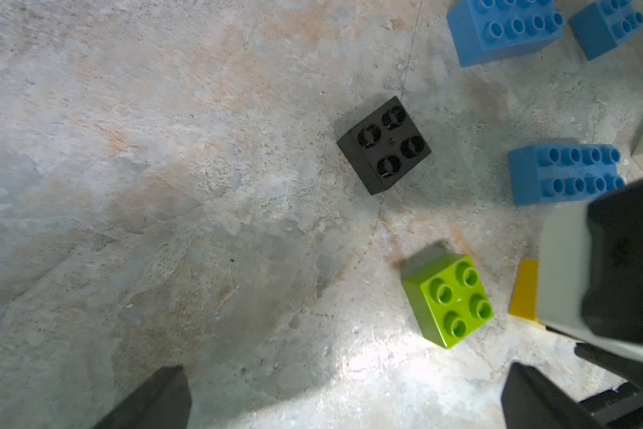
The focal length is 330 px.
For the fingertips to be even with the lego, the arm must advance 0.113 m.
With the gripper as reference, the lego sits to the right.
